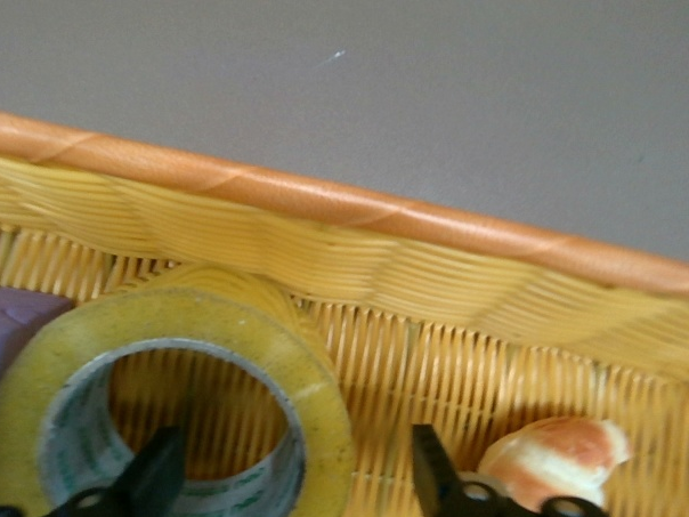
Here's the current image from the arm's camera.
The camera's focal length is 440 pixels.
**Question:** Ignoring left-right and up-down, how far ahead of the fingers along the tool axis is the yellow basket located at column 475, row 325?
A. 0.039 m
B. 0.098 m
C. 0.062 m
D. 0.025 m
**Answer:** D

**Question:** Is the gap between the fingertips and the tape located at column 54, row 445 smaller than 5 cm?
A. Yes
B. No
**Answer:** B

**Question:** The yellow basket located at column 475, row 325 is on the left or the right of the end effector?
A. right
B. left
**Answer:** A

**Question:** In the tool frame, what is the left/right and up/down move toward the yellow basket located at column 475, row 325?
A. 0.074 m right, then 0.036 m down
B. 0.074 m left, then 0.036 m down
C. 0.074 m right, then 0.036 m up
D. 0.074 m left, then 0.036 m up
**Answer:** C

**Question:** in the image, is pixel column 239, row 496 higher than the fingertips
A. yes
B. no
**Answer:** B

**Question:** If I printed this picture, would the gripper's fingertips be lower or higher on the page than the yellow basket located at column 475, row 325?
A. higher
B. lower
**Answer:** B

